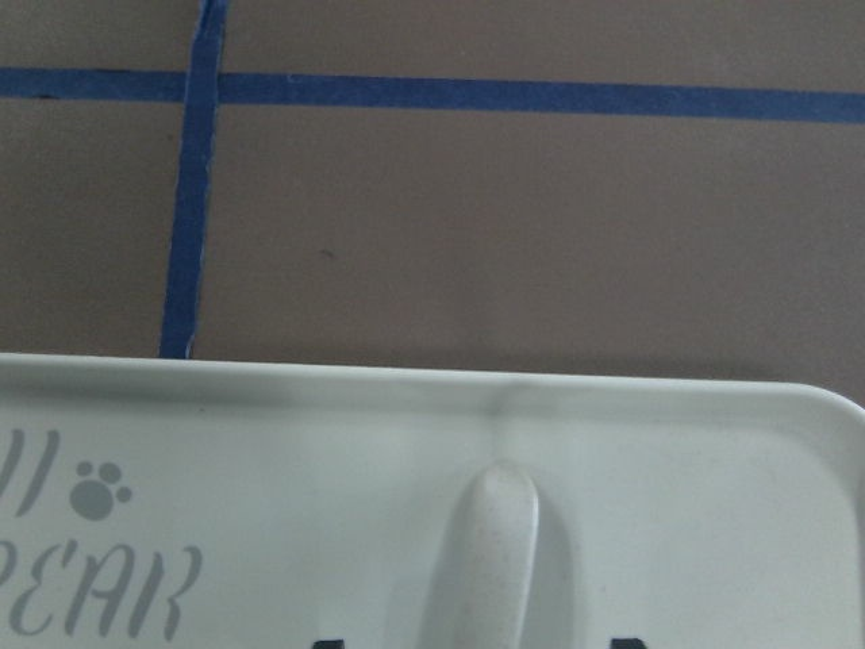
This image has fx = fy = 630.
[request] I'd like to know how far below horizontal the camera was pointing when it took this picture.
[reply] 81 degrees
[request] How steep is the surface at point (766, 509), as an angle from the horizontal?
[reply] 1 degree
